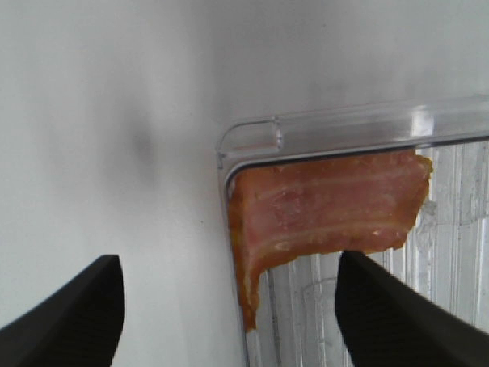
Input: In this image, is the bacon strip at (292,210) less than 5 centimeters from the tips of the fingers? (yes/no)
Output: No.
